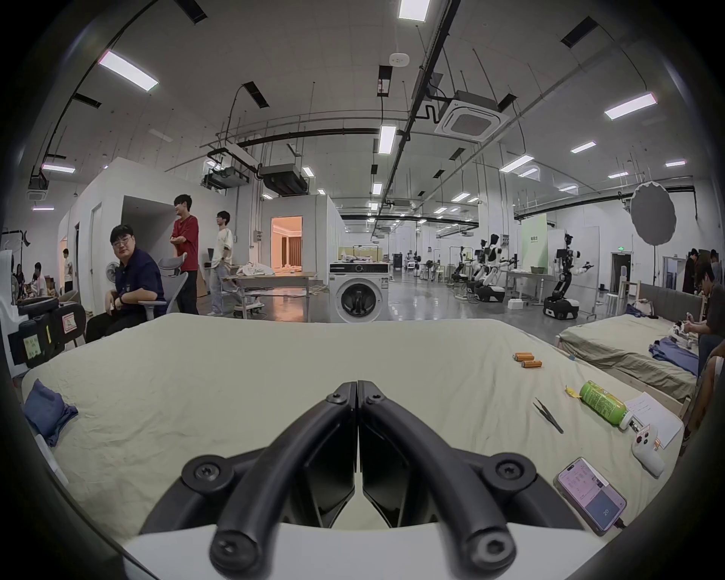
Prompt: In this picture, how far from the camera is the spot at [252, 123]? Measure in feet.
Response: 14.9

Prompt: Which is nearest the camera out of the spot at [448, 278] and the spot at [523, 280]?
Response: spot at [523, 280]

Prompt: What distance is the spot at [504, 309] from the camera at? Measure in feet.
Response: 12.2

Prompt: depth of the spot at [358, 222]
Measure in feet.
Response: 26.7

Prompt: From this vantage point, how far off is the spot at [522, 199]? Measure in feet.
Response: 27.0

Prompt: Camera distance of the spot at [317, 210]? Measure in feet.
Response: 22.1

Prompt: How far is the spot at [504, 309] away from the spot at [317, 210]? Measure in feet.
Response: 20.0

